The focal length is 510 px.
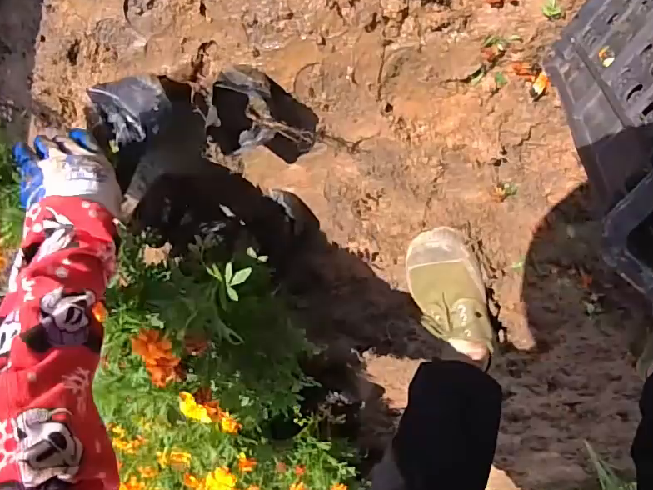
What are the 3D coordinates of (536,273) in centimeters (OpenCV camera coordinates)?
(26.0, 3.2, 59.7)

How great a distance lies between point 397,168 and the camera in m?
0.548

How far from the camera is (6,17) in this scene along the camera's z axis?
49.3 cm

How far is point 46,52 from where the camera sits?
515mm

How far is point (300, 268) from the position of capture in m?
0.620

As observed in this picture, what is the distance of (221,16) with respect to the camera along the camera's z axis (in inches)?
18.46

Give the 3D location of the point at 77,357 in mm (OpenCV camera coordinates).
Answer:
(-167, 72, 307)

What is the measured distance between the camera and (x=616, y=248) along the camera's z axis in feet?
0.775

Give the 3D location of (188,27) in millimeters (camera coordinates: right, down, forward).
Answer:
(-140, -227, 480)

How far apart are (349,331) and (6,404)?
1.815ft

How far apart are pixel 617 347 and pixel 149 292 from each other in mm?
632

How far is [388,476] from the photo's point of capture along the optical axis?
0.517 m

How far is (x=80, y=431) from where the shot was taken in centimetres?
27.0

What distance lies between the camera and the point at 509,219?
0.557 metres
